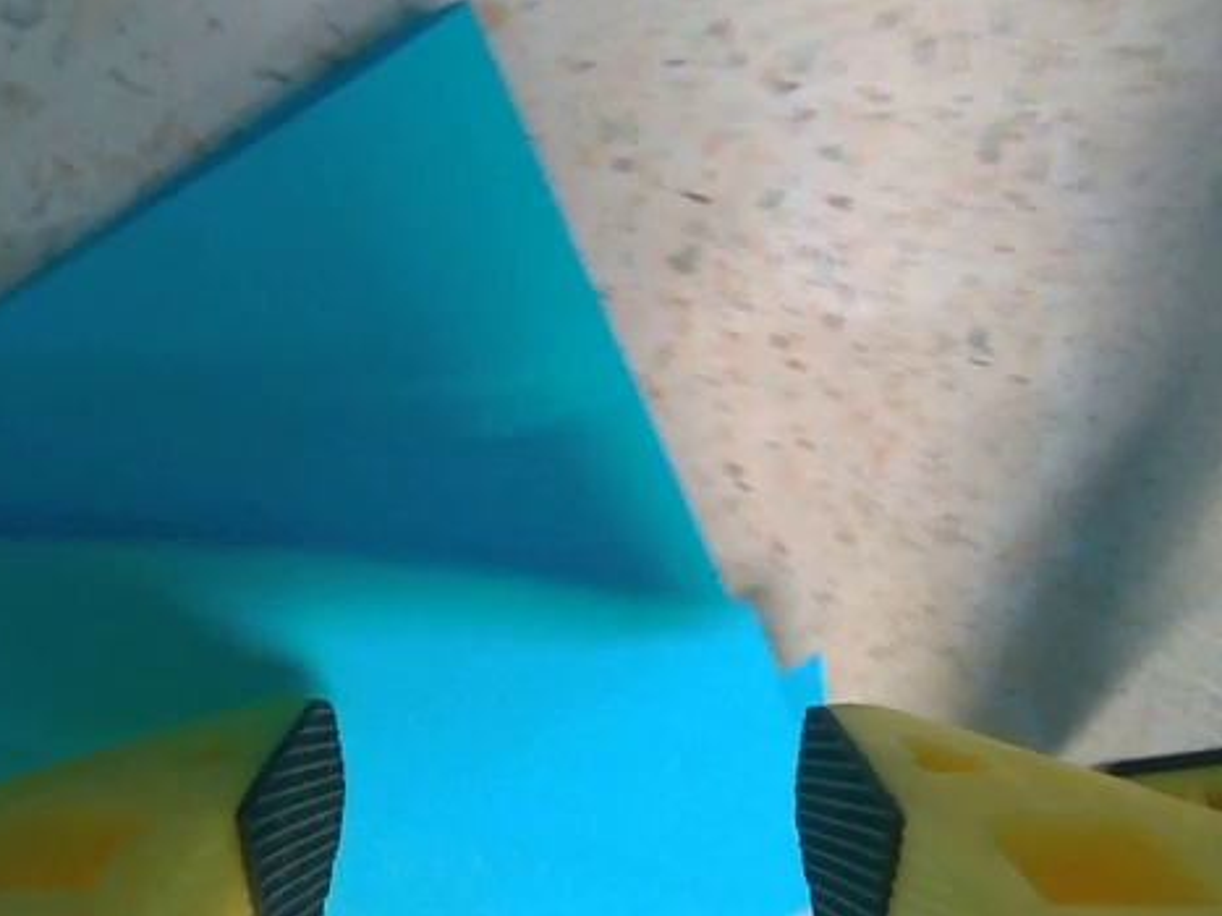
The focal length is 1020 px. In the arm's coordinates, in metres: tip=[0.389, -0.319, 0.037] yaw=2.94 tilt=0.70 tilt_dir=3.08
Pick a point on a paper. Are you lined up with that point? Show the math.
Paper: at (320, 375)
Spot straight below the gripper: (427, 623)
Gap right in the image ≈ -0.010 m
Gap up in the image ≈ 0.032 m
Image right, in the arm's axes = (cos(yaw), sin(yaw)) = (cos(2.94), sin(2.94)) = (-0.980, 0.200)
Image up, in the arm's axes = (-sin(yaw), cos(yaw)) = (-0.200, -0.980)
Move = gap right × image right + gap up × image up = -0.010 × (-0.980, 0.200) + 0.032 × (-0.200, -0.980) = (0.003, -0.033) m
Goal = tip + move = (0.389, -0.319) + (0.003, -0.033) = (0.392, -0.352) m
Length of the move = √(0.003² + (-0.033)²) = 0.033 m
Lined up (within 0.02 m)? 0.033 ≥ 0.02, so no
